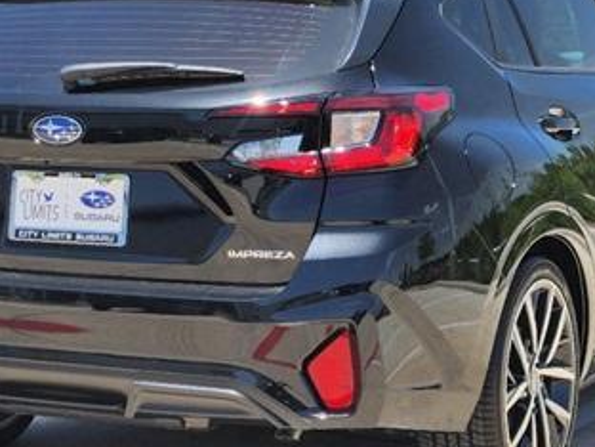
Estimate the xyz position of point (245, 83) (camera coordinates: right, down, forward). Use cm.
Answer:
(-13, -36, 479)

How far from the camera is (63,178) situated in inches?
195

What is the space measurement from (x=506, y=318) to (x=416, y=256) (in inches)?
19.1

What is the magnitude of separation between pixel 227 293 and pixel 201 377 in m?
0.23

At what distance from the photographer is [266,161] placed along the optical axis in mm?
4711

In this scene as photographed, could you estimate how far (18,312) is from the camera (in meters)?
4.94

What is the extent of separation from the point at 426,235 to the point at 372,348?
32 centimetres

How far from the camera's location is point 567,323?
18.1ft

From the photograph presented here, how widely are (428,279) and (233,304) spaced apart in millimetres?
502

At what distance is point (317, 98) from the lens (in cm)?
471

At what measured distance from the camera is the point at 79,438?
6327 mm

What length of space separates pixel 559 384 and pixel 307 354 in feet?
3.67

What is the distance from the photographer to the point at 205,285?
4.77 meters

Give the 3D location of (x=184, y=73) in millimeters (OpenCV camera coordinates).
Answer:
(-294, -389, 4859)

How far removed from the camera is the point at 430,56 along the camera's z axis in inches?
198

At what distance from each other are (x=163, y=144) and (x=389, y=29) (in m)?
0.69

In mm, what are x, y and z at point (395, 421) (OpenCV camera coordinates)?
(253, 509, 4831)

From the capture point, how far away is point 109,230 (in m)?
4.87
